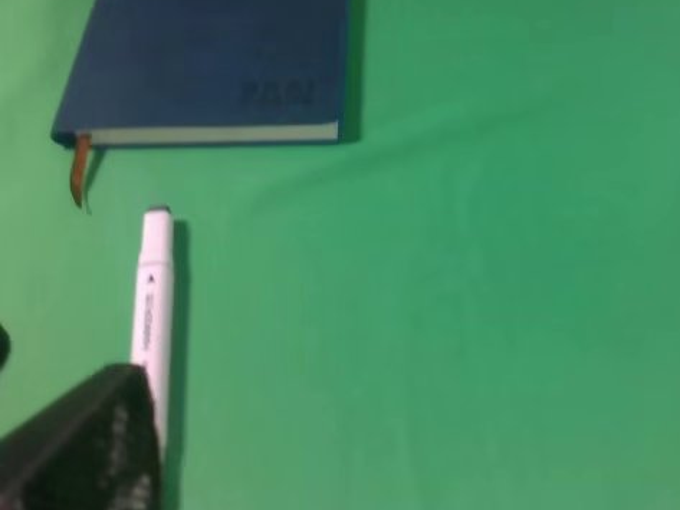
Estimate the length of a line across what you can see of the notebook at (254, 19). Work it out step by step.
Physical span ≈ 15.7 cm
Edges: (87, 23), (349, 18)
Apparent span = √((349 - 87)² + (23 - 18)²) = 262 px
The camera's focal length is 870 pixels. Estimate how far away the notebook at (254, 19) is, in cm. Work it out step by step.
Distance from the camera = focal length × physical span / apparent span = 870 × 15.7 / 262 = 52.1 cm
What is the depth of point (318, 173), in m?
0.485
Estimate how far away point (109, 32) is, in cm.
52.9
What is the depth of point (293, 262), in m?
0.449
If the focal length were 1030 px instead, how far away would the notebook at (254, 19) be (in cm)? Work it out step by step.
Distance from the camera = focal length × physical span / apparent span = 1030 × 15.7 / 262 = 61.7 cm
